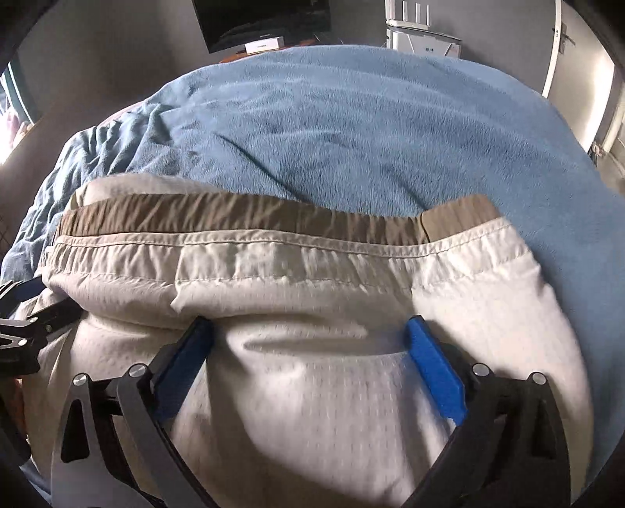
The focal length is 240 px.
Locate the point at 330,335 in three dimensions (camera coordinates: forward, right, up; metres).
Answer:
(0.106, 0.008, -0.038)

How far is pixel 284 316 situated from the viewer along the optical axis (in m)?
0.11

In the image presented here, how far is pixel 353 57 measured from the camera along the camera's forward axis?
29.5cm

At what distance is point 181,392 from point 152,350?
3.9 centimetres

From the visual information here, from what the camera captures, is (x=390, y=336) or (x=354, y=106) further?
(x=354, y=106)

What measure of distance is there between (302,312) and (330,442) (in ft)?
0.20

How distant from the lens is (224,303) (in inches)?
4.11

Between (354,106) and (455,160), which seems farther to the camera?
(354,106)

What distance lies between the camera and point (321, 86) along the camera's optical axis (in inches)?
10.82

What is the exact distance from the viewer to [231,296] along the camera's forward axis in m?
0.10

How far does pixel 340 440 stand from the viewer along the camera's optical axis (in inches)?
3.00

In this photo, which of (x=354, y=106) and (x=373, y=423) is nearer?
(x=373, y=423)

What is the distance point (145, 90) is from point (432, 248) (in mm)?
1965

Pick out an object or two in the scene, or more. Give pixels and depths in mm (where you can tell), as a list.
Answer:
- blue blanket [351, 137]: 241 mm
- garment [312, 273]

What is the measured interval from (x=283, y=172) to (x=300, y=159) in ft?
0.07

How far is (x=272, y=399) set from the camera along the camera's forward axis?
0.09 m

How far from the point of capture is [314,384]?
0.09 m

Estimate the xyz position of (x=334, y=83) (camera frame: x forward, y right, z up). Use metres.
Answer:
(0.272, 0.030, 0.237)
